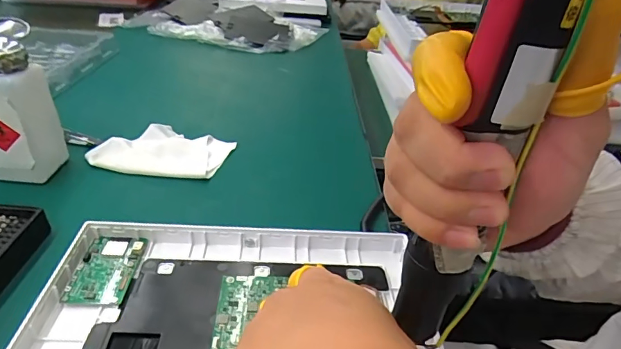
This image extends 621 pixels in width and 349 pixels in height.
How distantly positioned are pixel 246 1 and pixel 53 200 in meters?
0.688

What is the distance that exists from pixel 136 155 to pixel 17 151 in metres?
0.104

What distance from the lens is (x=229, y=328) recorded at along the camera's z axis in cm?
27.0

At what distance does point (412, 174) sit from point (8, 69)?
0.358m

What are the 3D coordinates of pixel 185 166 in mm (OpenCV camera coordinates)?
(-131, -8, 446)

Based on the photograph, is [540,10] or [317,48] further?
[317,48]

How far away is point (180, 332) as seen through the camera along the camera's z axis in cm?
27.0

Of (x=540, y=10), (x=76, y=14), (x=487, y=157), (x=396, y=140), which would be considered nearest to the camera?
(x=540, y=10)

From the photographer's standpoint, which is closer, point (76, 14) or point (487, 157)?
point (487, 157)

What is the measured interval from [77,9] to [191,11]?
30.3cm

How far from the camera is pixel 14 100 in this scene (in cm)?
36.3

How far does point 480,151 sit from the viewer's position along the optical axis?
0.166 meters

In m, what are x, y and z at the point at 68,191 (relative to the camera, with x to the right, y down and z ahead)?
(-0.241, 0.017, 0.425)

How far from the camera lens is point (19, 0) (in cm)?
102.9

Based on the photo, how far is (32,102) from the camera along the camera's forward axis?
381 millimetres

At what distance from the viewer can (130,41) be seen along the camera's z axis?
768 millimetres

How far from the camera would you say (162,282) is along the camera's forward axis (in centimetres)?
30.5

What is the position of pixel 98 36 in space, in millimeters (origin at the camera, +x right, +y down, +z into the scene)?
(-353, -230, 711)

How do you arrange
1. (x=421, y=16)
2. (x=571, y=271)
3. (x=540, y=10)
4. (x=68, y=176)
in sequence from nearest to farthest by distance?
(x=540, y=10)
(x=571, y=271)
(x=68, y=176)
(x=421, y=16)

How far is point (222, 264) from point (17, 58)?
0.834 ft

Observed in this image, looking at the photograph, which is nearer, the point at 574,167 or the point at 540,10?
the point at 540,10

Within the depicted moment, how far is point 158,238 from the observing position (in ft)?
1.121

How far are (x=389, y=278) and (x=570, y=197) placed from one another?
171 mm
